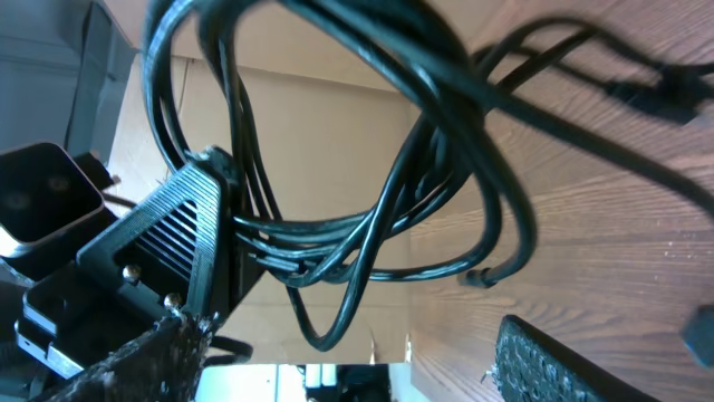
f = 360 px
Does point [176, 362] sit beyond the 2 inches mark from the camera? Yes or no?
yes
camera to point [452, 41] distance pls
~3.1 inches
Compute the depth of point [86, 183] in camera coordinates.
~7.3 inches
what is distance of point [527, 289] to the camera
~21.9 inches
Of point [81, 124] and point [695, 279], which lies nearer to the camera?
point [695, 279]
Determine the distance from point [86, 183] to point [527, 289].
~22.4 inches
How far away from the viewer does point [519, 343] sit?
~3.2 inches
